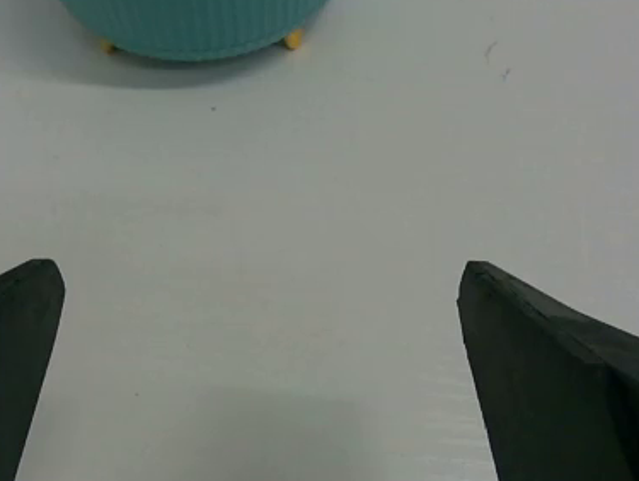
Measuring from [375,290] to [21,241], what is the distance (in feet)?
0.458

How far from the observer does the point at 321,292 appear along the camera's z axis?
24.9 cm

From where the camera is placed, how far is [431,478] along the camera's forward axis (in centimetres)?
21.7

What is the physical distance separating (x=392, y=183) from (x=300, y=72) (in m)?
0.073

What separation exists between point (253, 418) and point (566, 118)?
18.5cm

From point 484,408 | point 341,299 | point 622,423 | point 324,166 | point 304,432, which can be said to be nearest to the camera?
point 622,423

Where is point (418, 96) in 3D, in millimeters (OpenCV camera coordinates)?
(44, -65, 298)

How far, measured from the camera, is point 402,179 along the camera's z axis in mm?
275

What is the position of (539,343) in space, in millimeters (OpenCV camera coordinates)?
(34, 16, 107)

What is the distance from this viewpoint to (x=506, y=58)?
31.1 centimetres

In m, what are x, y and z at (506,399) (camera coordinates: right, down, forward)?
(0.034, 0.028, 0.123)

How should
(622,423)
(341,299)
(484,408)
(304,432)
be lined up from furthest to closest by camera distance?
1. (341,299)
2. (304,432)
3. (484,408)
4. (622,423)

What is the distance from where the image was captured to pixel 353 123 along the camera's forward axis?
11.43 inches

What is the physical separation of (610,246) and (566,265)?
21 millimetres

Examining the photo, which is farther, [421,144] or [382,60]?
[382,60]

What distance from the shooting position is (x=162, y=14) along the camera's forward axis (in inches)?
10.14

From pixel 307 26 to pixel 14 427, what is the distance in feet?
0.807

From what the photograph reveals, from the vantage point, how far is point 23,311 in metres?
0.128

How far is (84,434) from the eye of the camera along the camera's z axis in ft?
0.723

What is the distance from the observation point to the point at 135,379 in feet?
0.756

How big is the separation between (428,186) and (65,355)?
0.504 feet

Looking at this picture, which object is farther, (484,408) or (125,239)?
(125,239)

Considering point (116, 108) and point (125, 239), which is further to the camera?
point (116, 108)
